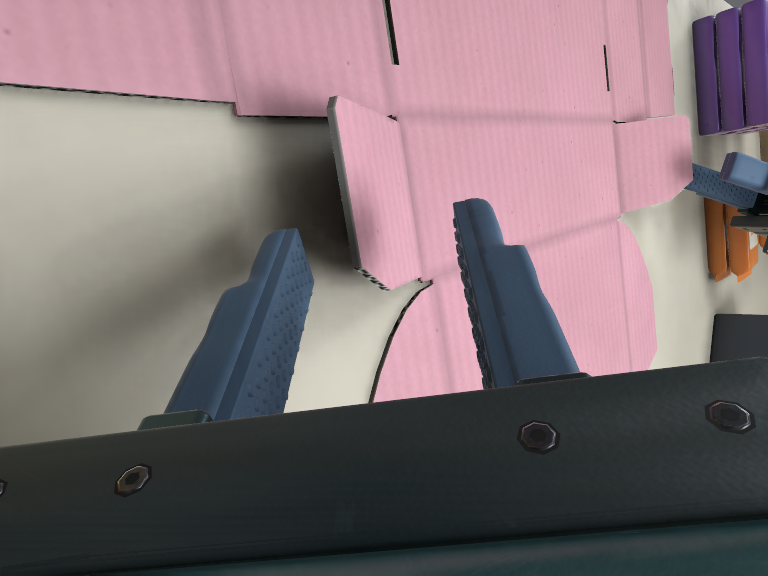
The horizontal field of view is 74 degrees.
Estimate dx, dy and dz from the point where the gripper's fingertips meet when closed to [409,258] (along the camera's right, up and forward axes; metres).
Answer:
(0.012, -0.001, 0.057)

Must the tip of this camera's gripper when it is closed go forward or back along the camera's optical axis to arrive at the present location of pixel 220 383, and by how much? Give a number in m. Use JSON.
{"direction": "back", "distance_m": 0.057}

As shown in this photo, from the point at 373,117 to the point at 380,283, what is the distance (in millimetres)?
61

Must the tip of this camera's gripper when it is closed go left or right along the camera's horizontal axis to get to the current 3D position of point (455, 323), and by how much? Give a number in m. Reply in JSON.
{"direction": "right", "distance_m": 0.036}

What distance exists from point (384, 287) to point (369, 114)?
0.061m

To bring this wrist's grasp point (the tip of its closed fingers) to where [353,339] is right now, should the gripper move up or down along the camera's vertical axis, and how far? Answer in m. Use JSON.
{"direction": "down", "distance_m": 0.034}

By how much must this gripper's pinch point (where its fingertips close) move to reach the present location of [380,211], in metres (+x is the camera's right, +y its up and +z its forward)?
(0.000, 0.014, 0.027)

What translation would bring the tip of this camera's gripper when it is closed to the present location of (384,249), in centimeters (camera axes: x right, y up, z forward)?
(0.1, 0.0, 2.6)

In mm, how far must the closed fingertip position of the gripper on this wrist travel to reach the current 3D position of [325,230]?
47

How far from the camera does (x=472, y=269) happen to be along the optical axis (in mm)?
113

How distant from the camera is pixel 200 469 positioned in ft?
0.208

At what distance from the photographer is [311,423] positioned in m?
0.066

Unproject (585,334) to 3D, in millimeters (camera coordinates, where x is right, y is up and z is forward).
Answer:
(138, -32, 346)

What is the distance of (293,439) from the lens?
6.5 centimetres

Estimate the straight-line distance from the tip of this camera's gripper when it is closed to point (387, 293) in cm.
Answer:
6.6

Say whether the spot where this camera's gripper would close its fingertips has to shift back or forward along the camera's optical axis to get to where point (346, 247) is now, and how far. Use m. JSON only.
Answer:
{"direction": "forward", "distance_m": 0.048}

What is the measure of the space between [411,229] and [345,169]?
0.070 metres

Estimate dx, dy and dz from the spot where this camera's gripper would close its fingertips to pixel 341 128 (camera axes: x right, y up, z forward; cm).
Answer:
(-1.2, 3.4, -0.1)

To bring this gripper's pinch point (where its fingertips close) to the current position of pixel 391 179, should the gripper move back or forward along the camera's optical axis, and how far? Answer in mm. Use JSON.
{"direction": "forward", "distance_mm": 44}

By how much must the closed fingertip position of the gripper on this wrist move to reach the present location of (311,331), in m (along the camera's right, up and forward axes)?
(-0.026, -0.030, 0.036)
